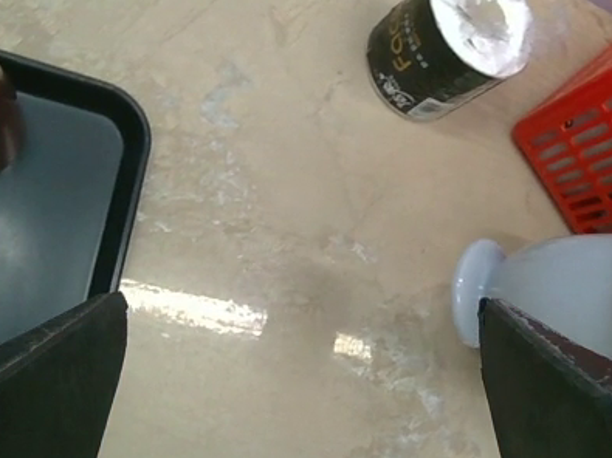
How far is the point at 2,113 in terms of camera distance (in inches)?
13.19

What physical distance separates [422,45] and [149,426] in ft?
1.092

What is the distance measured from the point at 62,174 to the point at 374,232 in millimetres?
239

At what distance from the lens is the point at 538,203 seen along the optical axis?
22.62 inches

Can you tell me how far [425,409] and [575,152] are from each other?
0.256 meters

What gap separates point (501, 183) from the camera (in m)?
0.560

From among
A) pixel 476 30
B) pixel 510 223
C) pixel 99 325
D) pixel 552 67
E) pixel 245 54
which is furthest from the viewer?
pixel 552 67

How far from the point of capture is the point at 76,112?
1.375ft

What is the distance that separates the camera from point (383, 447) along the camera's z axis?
1.535ft

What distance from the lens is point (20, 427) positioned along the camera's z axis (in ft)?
0.329

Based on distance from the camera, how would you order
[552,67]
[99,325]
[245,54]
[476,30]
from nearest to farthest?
[99,325] → [476,30] → [245,54] → [552,67]

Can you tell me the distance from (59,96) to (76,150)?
0.038 metres

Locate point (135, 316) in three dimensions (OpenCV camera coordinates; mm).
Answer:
(-114, 59, 413)

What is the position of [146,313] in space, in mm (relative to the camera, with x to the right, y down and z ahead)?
(-108, 57, 416)

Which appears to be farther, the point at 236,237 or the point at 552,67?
the point at 552,67

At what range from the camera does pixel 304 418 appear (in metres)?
0.447

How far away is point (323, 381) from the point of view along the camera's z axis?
0.458 m

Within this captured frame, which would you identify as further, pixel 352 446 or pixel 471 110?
pixel 471 110

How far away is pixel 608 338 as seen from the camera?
1.023 feet

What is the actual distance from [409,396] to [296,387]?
3.87 inches

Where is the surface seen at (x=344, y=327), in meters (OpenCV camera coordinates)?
(0.031, 0.076, 0.472)

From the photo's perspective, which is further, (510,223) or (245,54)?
(510,223)

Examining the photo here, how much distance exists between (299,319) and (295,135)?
14.5 centimetres
